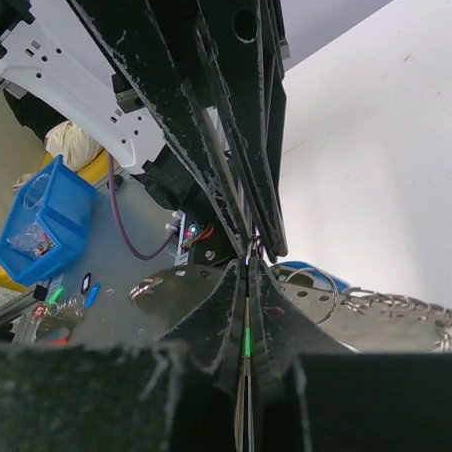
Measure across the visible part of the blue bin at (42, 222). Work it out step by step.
Actual size ~ 24.2 cm
Edges: (4, 268), (88, 184)
Size in the image = sqrt((88 - 4)**2 + (268 - 184)**2) = 119 px
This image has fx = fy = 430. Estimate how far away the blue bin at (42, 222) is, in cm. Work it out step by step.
Distance from the camera = focal length * actual size / size in the image = 430 * 24.2 / 119 = 87.4 cm
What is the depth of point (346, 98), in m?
0.599
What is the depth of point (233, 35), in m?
0.132
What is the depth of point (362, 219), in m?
0.464
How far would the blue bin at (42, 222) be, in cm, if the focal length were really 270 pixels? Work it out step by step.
Distance from the camera = focal length * actual size / size in the image = 270 * 24.2 / 119 = 54.9 cm
